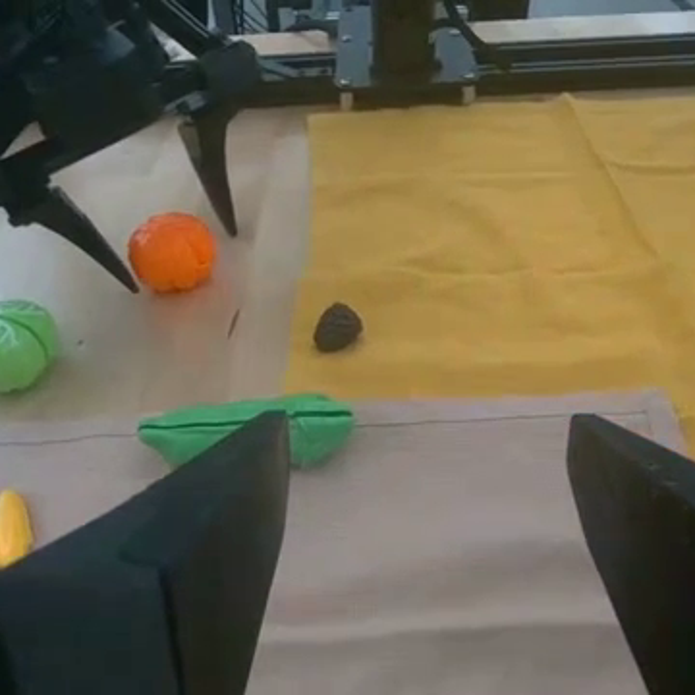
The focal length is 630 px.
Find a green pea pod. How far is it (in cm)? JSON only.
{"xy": [178, 433], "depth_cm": 27.6}
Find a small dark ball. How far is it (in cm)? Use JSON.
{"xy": [336, 331], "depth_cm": 34.0}
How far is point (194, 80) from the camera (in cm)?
35.1
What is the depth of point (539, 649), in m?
0.230
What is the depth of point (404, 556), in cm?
25.8
